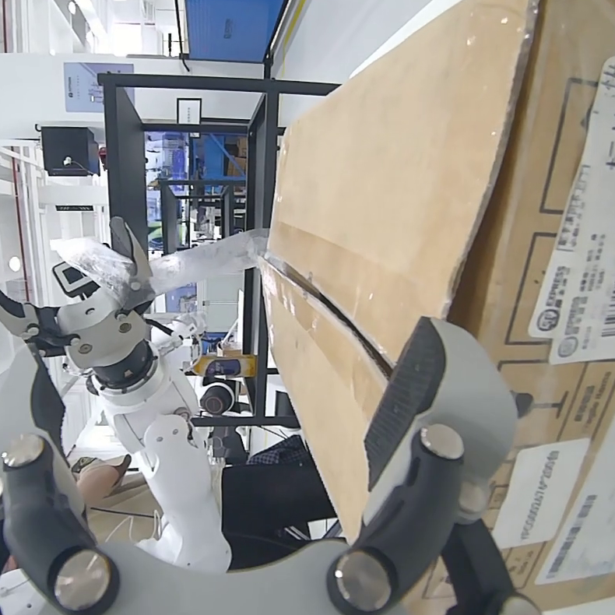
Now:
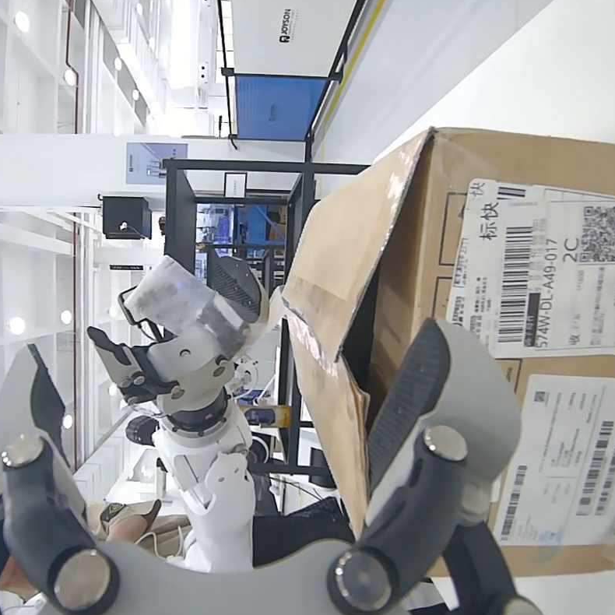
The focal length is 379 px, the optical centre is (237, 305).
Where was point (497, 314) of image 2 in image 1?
[609, 295]
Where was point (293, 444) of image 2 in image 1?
[261, 394]
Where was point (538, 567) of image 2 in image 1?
[580, 596]
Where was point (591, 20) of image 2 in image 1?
out of view
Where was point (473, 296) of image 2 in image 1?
[582, 266]
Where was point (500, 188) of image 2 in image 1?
out of view
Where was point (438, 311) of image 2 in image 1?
[528, 290]
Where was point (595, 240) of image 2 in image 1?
out of view
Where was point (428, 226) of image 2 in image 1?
[527, 144]
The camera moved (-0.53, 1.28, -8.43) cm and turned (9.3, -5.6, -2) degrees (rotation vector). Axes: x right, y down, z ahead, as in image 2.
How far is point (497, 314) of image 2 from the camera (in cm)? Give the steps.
In image 1: (609, 295)
Lens distortion: too large to triangulate
Estimated depth ~ 17.8 cm
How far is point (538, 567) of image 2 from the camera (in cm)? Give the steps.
In image 1: (580, 596)
Lens distortion: too large to triangulate
Estimated depth ~ 20.1 cm
